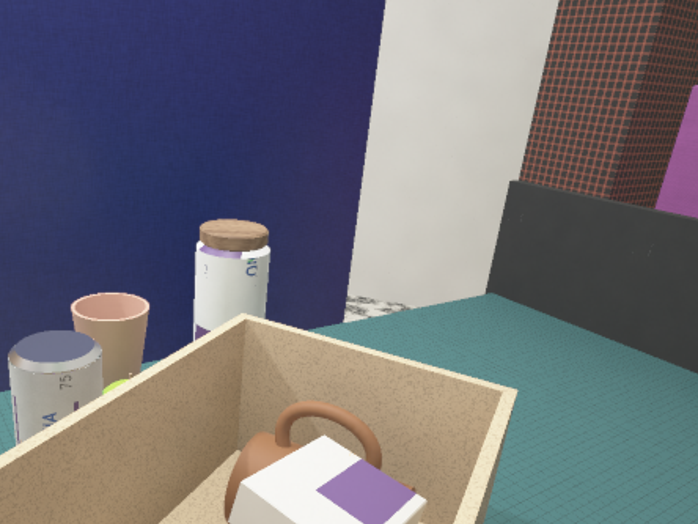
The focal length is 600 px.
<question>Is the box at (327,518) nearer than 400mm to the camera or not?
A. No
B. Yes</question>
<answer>B</answer>
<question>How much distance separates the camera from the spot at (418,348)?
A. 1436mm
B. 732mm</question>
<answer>B</answer>
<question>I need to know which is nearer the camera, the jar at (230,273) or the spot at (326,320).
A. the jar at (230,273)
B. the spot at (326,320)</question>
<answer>A</answer>
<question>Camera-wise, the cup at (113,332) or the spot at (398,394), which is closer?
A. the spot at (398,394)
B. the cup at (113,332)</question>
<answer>A</answer>
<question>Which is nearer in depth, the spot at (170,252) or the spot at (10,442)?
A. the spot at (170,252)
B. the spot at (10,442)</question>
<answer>B</answer>
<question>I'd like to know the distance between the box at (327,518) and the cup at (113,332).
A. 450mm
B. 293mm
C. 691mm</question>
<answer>B</answer>
